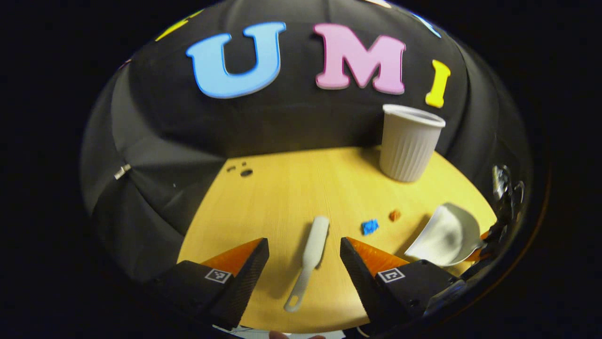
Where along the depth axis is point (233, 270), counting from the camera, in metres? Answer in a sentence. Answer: I'd estimate 0.074 meters.
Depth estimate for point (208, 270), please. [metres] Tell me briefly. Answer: Around 0.061 meters.
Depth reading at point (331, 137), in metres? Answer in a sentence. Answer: The depth is 0.529 meters.
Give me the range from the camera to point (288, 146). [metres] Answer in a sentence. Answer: Point (288, 146) sits about 0.550 meters away.
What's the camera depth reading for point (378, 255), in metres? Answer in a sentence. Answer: The depth is 0.093 meters.
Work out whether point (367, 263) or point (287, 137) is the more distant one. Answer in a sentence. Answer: That's point (287, 137).
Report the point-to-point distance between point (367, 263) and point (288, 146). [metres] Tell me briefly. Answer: Straight line: 0.511 meters.
